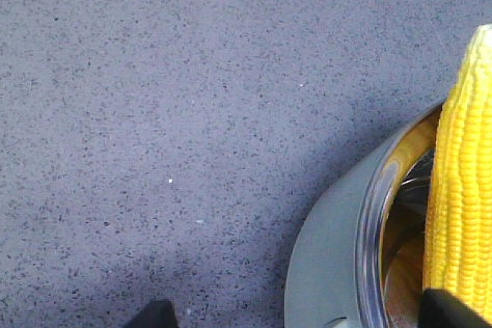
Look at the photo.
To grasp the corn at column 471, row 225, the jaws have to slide right.
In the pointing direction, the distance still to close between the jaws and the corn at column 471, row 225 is 140 mm.
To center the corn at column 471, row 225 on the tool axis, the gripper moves 94 mm to the right and 39 mm down.
